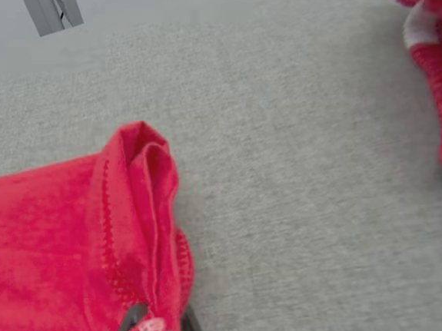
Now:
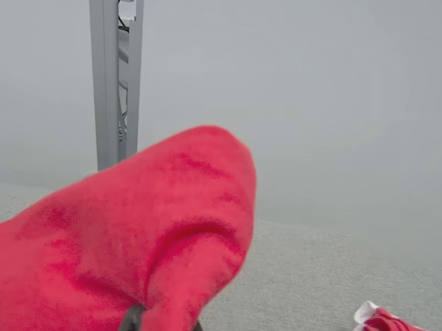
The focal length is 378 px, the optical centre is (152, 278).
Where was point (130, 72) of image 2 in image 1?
out of view
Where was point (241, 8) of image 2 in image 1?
out of view
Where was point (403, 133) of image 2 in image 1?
out of view
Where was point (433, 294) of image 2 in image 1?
out of view
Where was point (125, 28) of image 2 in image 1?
out of view
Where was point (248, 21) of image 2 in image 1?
out of view
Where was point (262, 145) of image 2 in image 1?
out of view
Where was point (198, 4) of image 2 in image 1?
out of view
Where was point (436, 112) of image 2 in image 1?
out of view
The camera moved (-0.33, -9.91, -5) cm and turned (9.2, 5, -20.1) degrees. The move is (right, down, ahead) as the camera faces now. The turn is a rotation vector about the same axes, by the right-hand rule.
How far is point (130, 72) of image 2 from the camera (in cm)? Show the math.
Same point in image 1: out of view, so can't triangulate
Depth ≈ 55.3 cm
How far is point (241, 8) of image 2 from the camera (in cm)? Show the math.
Same point in image 1: out of view, so can't triangulate
Depth ≈ 47.8 cm
